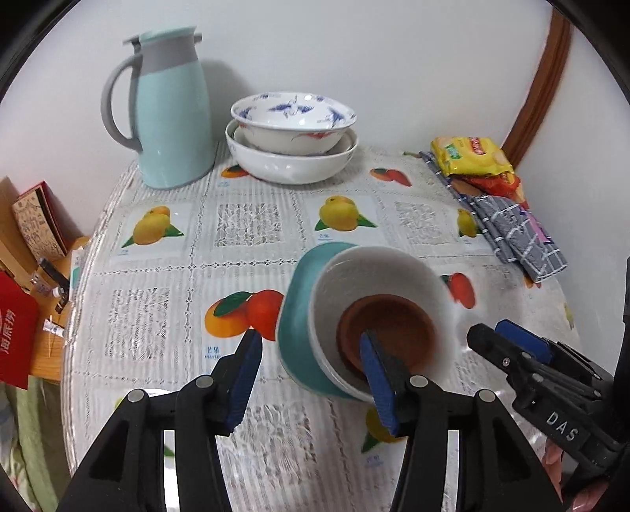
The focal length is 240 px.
(1) I want the one farther from the camera, the larger plain white bowl at [291, 163] or the glossy white bowl at [378, 271].
Solution: The larger plain white bowl
(2) Estimate the camera's range to the table at [158, 275]. I need it in inches.
Solution: 8.9 in
(3) From this vantage point, how far off is the matt brown dish at [387, 334] (inches)?
Solution: 6.6 in
(4) Between the table at [158, 275] and the glossy white bowl at [378, 271], what's the distance (inches)?
Solution: 8.8 in
(5) What's the camera depth reading for the smooth pale-green jug at [173, 114] (inches)?
Solution: 8.6 in
(6) Distance from camera: which is greater, the teal plate at [299, 299] or the folded grey checked towel at [512, 232]?
Solution: The folded grey checked towel
